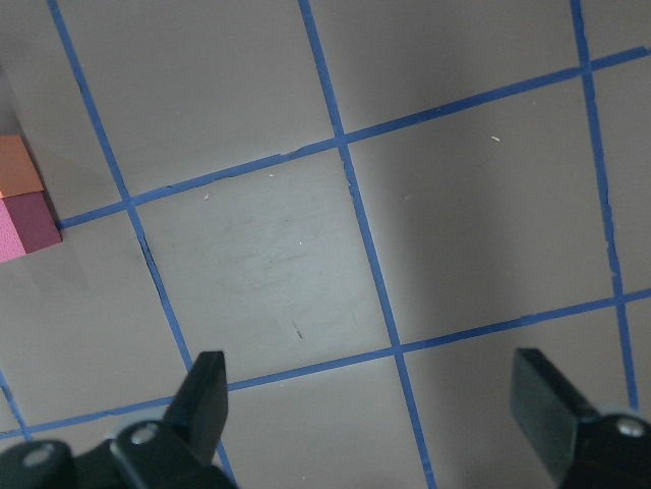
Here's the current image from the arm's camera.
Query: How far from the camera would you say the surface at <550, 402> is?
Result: 11.6 cm
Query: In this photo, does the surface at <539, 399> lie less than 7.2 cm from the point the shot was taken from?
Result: No
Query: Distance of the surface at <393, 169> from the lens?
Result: 48.2 cm
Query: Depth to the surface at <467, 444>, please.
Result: 55.4 cm
